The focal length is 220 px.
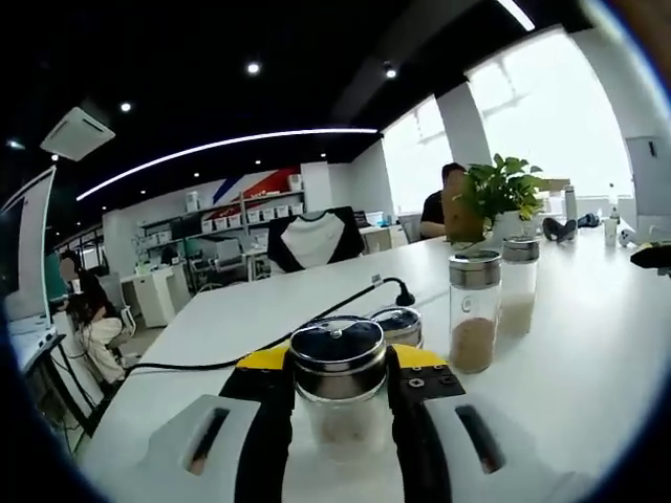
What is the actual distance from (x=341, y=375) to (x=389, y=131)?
4.52m

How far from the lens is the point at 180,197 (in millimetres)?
4019

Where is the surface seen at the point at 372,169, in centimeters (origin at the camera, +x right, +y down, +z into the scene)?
(66.1, -180.3, 464.6)

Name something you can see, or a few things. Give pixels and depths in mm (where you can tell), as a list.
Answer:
- seasoning bottle (338, 379): 80 mm
- white bench (587, 346)

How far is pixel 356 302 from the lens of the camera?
0.46m

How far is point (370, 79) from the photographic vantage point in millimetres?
2427

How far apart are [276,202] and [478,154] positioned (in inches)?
161.58

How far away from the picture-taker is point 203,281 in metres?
3.67

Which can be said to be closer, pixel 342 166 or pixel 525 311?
pixel 525 311

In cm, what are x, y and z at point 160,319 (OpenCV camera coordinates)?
(-245.3, 92.4, 212.0)

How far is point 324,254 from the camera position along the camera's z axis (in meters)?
1.05

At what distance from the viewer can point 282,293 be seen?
623 mm

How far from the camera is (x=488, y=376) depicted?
164 millimetres

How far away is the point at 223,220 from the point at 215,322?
15.249 feet

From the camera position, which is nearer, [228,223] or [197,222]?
[197,222]

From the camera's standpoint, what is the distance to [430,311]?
13.83 inches

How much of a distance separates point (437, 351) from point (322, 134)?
487.1 centimetres

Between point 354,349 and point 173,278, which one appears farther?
point 173,278
